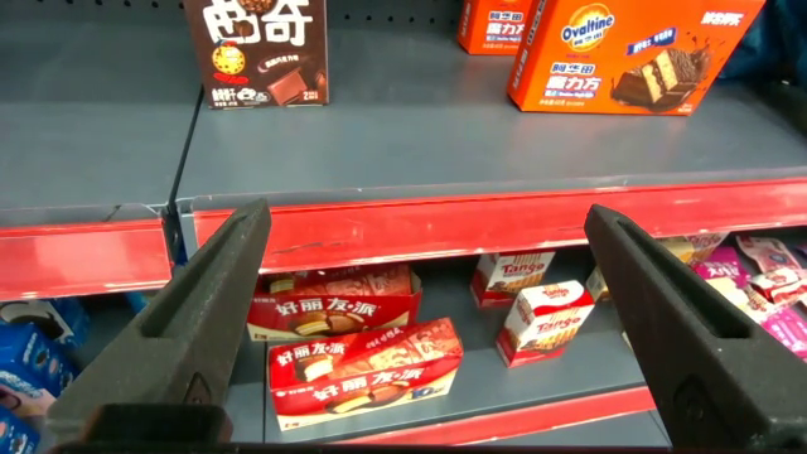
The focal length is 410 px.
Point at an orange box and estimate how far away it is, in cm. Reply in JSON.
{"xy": [618, 56], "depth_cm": 32.4}
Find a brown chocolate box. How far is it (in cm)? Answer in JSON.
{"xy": [259, 37], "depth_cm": 28.2}
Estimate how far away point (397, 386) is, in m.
0.517
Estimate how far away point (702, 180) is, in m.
0.302
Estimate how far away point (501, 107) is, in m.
0.349
